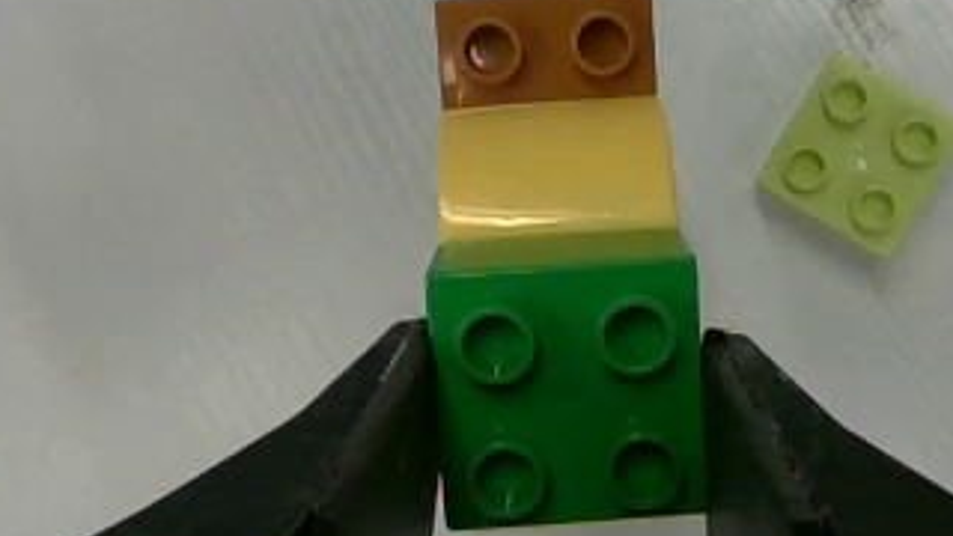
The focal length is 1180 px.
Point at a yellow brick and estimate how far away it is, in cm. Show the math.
Position in the image: (585, 165)
Endpoints: (438, 176), (670, 161)
Span in the image = sqrt((670 - 438)**2 + (176 - 161)**2) = 232 px
Physical span ~ 3.1 cm
Distance = focal length * physical span / span in the image = 1180 * 3.1 / 232 = 15.8 cm
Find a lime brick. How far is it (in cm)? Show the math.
Position in the image: (868, 147)
Endpoints: (825, 222), (903, 88)
Span in the image = sqrt((903 - 825)**2 + (222 - 88)**2) = 155 px
Physical span ~ 3.1 cm
Distance = focal length * physical span / span in the image = 1180 * 3.1 / 155 = 23.6 cm
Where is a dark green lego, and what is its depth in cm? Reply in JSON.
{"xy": [564, 340], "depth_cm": 13.5}
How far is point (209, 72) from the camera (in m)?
0.281
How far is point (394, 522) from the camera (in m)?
0.110
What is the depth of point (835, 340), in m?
0.253
